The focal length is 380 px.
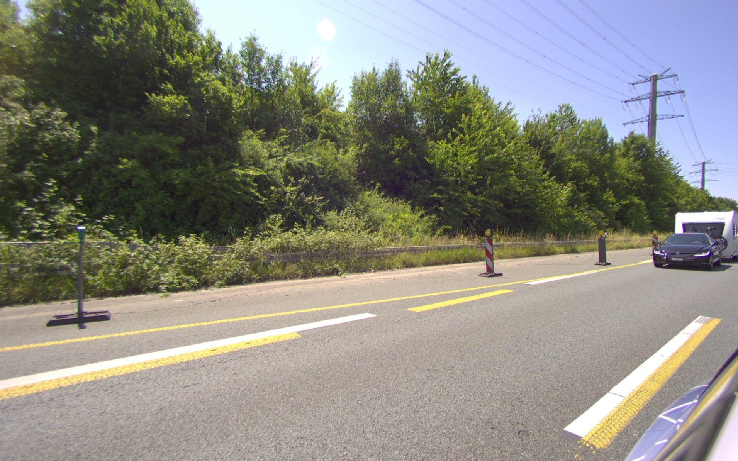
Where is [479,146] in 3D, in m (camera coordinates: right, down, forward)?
(7.12, -5.17, 24.73)

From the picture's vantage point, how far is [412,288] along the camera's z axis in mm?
9456

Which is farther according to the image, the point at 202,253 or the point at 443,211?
the point at 443,211

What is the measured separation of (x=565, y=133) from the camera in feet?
155

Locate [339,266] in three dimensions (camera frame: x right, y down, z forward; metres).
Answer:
(-0.95, 1.11, 12.29)

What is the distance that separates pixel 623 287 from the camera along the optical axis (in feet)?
33.1

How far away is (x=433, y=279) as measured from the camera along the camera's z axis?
11.4 m

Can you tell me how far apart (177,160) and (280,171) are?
463 centimetres

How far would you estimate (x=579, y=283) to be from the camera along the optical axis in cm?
1077

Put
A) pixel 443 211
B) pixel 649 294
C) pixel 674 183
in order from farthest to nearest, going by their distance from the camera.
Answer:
pixel 674 183
pixel 443 211
pixel 649 294

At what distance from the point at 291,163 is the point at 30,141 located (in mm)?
8894

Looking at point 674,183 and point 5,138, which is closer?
point 5,138

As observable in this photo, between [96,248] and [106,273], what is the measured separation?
2.65 feet

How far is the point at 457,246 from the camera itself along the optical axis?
57.5 ft

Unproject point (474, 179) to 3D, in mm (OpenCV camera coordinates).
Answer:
(7056, -3316, 25857)

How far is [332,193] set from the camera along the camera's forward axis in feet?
59.4

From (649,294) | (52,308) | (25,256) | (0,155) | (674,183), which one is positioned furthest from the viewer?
(674,183)

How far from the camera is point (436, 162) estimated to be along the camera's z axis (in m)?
24.7

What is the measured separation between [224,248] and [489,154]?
66.1ft

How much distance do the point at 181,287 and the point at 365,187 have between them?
15472 mm

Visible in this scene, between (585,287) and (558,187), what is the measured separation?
1084 inches

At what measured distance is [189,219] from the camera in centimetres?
1326

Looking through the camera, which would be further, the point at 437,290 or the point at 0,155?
the point at 0,155
